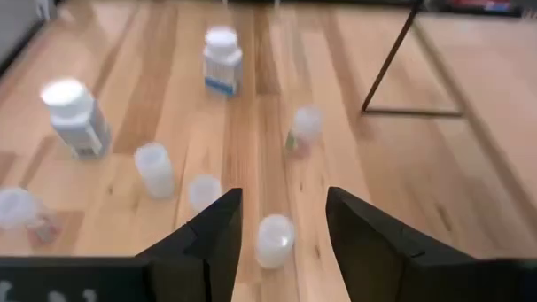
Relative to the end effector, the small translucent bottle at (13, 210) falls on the left.
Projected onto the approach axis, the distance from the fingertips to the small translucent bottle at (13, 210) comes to 108 mm.
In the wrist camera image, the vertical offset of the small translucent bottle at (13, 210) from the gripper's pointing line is 74 mm down.
